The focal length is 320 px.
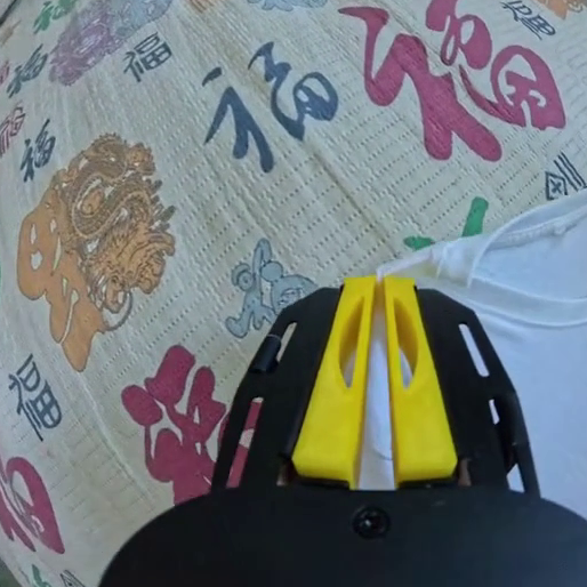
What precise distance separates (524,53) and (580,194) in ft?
0.566

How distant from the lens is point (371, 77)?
0.230 metres

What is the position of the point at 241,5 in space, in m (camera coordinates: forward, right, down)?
(0.248, -0.075, -0.286)

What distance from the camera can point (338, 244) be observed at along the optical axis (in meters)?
0.226

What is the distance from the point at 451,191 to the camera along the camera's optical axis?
21.8 cm

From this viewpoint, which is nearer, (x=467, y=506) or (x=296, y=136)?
(x=467, y=506)

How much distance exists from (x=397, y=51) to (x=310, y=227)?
0.616 feet

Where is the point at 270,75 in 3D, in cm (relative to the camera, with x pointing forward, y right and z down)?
(23.8, -3.0, -18.2)

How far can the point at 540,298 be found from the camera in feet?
0.669

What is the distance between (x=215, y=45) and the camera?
0.247m

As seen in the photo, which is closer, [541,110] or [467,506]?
[467,506]

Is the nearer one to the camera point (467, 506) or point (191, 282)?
point (467, 506)

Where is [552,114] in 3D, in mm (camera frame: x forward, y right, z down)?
(209, 242, -177)

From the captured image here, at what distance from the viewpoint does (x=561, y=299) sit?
203 millimetres

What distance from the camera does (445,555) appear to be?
0.127ft

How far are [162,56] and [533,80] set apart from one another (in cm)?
37.5

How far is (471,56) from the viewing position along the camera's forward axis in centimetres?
22.1

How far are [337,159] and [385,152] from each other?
0.126 ft

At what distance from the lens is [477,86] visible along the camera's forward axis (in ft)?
0.720

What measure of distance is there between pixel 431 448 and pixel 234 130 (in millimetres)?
253

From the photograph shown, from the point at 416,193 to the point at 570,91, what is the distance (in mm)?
240
